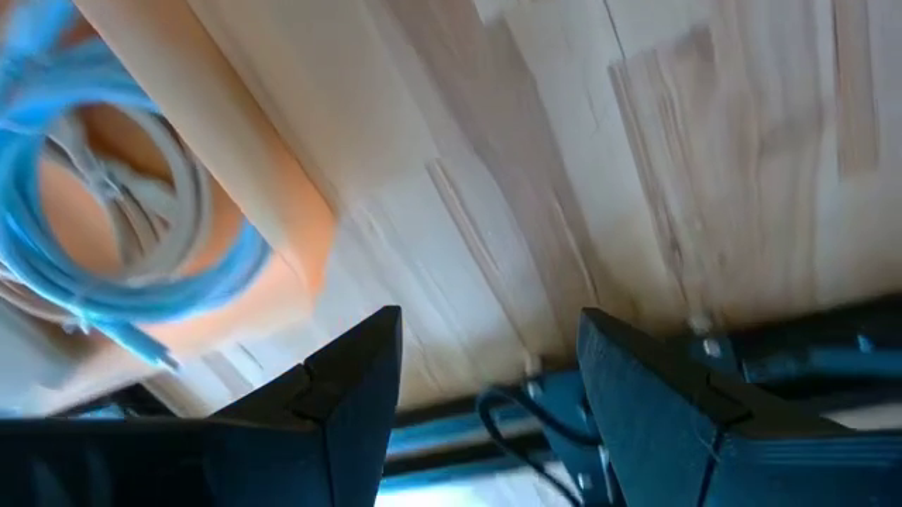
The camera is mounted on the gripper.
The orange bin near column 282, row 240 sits 209 mm from the camera.
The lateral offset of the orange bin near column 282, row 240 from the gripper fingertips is 89 mm to the left.
